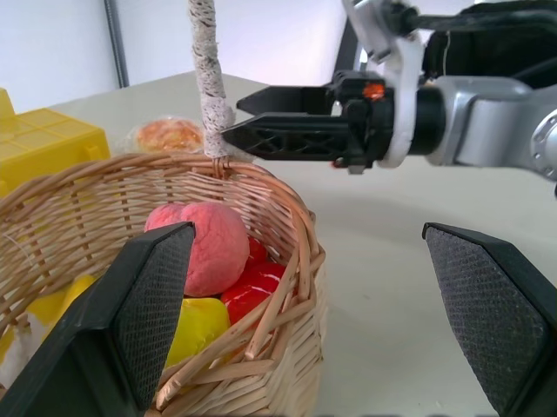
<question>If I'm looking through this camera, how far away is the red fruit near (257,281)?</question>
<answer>approx. 21.4 centimeters</answer>
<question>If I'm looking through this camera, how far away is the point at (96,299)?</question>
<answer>approx. 6.2 centimeters</answer>
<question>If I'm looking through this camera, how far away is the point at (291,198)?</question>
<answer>approx. 19.6 centimeters</answer>
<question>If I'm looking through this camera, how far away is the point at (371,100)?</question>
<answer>approx. 18.6 centimeters</answer>
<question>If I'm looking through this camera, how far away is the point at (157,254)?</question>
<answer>approx. 7.6 centimeters</answer>
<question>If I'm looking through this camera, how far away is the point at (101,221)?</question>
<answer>approx. 28.1 centimeters</answer>
